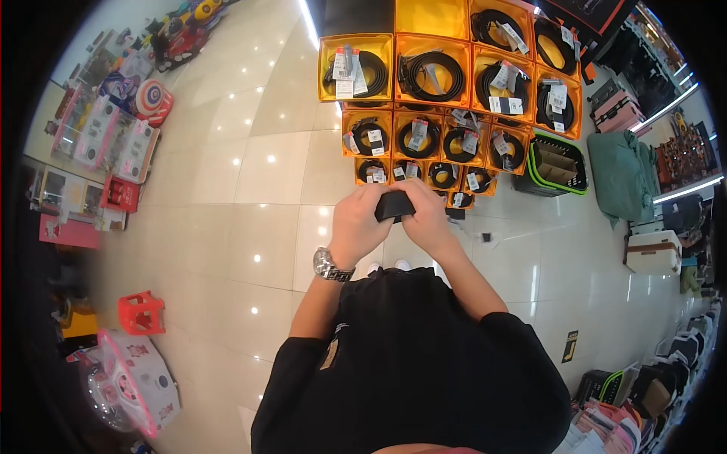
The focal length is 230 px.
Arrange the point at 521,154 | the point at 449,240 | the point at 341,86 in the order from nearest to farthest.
the point at 449,240 < the point at 341,86 < the point at 521,154

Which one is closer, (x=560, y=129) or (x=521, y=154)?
(x=560, y=129)

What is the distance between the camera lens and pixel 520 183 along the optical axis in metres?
1.393

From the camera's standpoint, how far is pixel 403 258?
148.4 cm

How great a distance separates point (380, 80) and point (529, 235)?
163.7 cm

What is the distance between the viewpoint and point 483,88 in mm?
363

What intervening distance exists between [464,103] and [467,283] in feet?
1.122

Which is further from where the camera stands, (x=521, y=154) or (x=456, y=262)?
(x=521, y=154)

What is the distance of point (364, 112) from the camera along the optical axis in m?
0.625

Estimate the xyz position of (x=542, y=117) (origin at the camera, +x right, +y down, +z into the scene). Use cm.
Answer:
(37.7, -26.4, 36.3)

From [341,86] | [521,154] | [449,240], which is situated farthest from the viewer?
[521,154]

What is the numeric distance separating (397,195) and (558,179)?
150.7 cm

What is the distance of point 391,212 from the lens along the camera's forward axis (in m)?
0.333

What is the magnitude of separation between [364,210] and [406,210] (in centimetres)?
6.9

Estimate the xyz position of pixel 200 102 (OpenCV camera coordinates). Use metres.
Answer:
(-2.007, -1.569, 1.828)

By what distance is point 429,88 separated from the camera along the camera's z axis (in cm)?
40.6

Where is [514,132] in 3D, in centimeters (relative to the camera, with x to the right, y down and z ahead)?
(45.5, -33.4, 59.5)

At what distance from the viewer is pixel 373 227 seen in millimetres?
320

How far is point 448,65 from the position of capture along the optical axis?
354mm

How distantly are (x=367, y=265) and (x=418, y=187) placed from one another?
1259 millimetres

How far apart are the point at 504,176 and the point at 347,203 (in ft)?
5.157

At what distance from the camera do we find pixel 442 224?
340mm
